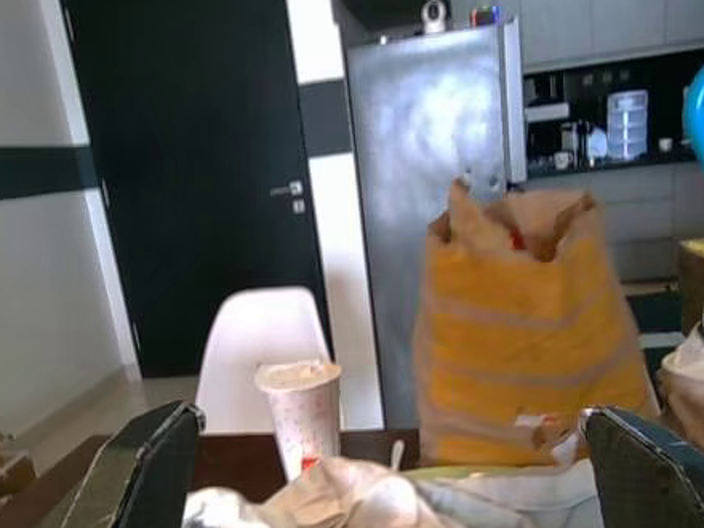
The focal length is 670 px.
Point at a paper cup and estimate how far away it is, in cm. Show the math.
Location: (301, 391)
Endpoints: (274, 424), (338, 403)
Span in the image = √((338 - 274)² + (424 - 403)²) = 67 px
Actual span ≈ 6.6 cm
Distance from the camera = focal length × actual span / span in the image = 670 × 6.6 / 67 = 66.0 cm
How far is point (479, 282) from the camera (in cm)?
43.5
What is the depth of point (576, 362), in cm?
42.8
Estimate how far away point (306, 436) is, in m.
0.65
